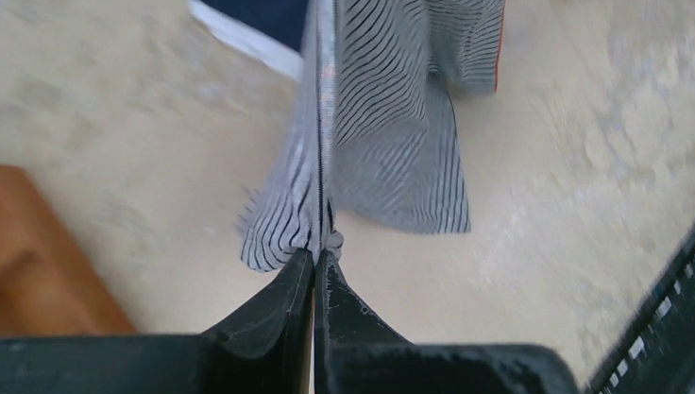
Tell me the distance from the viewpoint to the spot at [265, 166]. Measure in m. I'd say 0.396 m.
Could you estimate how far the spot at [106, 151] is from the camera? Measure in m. Maybe 0.397 m.
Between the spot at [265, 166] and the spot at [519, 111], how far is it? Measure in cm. Roughly 25.5 cm in a straight line.
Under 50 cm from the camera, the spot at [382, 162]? yes
